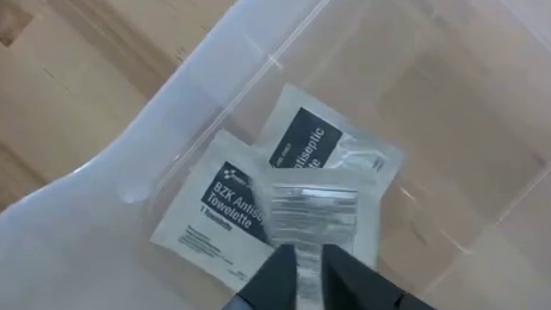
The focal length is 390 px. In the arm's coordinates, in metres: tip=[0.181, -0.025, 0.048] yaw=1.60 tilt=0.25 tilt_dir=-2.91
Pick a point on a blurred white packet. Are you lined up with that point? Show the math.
Blurred white packet: pixel (317, 209)
Where the gripper would land: (312, 231)
Offset right in the picture ≈ 0.001 m
Offset up in the picture ≈ 0.009 m
Picture right, in the arm's axes = (cos(yaw), sin(yaw)) = (cos(1.60), sin(1.60)) = (-0.029, 1.000)
Picture up, in the arm's axes = (-sin(yaw), cos(yaw)) = (-1.000, -0.029)
Move = offset right × picture right + offset up × picture up = 0.001 × (-0.029, 1.000) + 0.009 × (-1.000, -0.029) = (-0.009, 0.001) m
Goal = tip + move = (0.181, -0.025) + (-0.009, 0.001) = (0.172, -0.024) m
Length of the move = √((-0.009)² + 0.001²) = 0.009 m
Lined up (within 0.02 m)? 0.009 < 0.02, so yes
